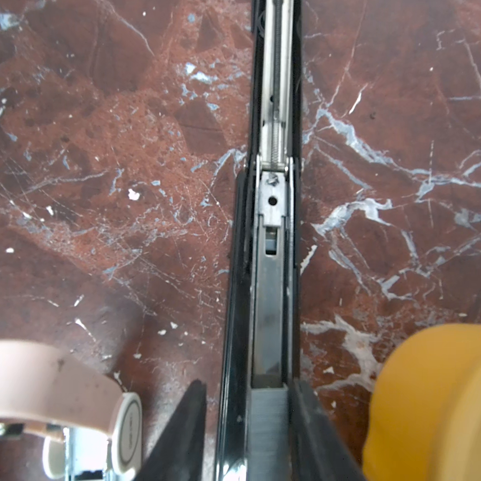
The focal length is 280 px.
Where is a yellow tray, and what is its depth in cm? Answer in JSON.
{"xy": [462, 392], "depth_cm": 7.0}
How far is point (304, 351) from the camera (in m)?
0.133
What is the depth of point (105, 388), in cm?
10.0
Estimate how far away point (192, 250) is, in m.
0.140
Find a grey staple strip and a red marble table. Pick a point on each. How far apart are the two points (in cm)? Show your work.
Grey staple strip: pixel (269, 417), depth ≈ 9.1 cm
Red marble table: pixel (28, 154), depth ≈ 14.8 cm
Gap across the image ≈ 15.3 cm
Depth gap = 14.8 − 9.1 = 5.7 cm
Total distance = √(gap across the image² + depth gap²) = √(15.3² + 5.7²) = 16.3 cm
